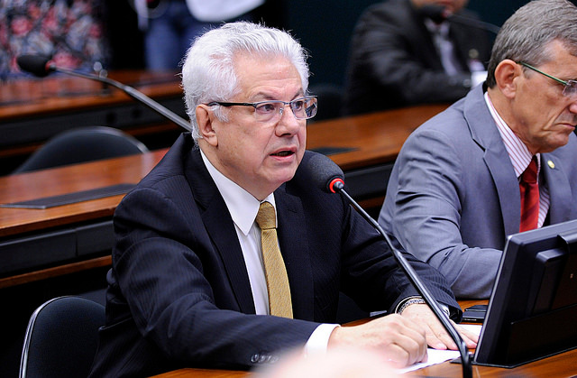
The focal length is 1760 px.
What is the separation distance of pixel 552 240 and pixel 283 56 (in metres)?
0.85

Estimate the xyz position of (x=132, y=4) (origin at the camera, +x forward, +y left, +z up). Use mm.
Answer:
(15289, 1358, 1604)

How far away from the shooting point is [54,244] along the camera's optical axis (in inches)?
191

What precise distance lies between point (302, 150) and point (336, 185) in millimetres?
307

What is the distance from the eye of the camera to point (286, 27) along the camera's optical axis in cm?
1496

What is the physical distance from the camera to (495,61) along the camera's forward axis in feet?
15.3

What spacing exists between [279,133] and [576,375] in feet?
3.06

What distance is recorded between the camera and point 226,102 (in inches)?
142

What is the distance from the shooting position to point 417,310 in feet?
11.9

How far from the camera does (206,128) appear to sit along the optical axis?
12.2ft

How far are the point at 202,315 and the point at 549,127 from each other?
1.71 metres

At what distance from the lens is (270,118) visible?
3621 millimetres

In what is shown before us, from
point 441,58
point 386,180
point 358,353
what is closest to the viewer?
point 358,353

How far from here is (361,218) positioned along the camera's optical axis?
4.14 m

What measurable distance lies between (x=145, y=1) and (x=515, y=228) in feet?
34.6

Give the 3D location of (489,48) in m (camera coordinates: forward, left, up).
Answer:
(9.82, -1.12, 0.78)

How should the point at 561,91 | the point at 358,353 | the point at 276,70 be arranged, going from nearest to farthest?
1. the point at 358,353
2. the point at 276,70
3. the point at 561,91

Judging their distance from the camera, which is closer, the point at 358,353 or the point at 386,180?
the point at 358,353

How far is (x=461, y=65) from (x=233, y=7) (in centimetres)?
478

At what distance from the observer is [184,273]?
3221mm

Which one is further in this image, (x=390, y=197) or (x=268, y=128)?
(x=390, y=197)

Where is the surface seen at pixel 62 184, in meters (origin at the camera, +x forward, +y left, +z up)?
(5.87, 0.75, 0.02)

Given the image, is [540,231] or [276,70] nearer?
[540,231]
